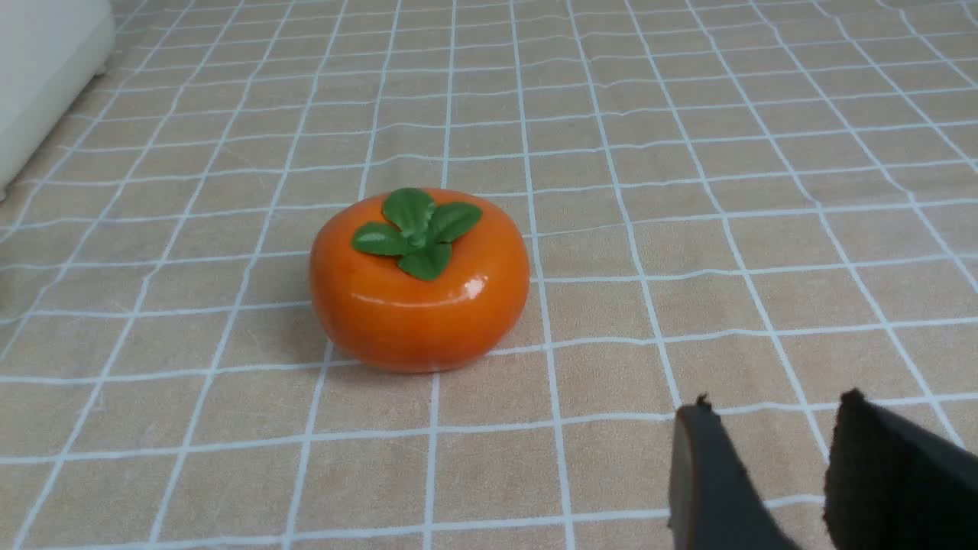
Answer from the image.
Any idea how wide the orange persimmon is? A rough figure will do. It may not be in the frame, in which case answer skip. roughly 9cm
